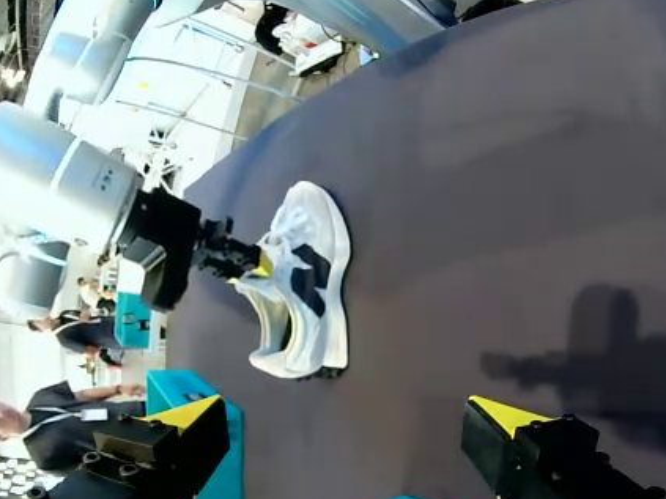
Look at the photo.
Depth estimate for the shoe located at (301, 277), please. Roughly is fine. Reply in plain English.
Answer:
I'd say 430 mm.
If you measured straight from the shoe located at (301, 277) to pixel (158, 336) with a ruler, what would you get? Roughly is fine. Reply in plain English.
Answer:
About 1503 mm.
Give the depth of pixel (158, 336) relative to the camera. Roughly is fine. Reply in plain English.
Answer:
About 1563 mm.
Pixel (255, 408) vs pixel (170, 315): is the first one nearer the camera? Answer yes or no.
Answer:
Yes.
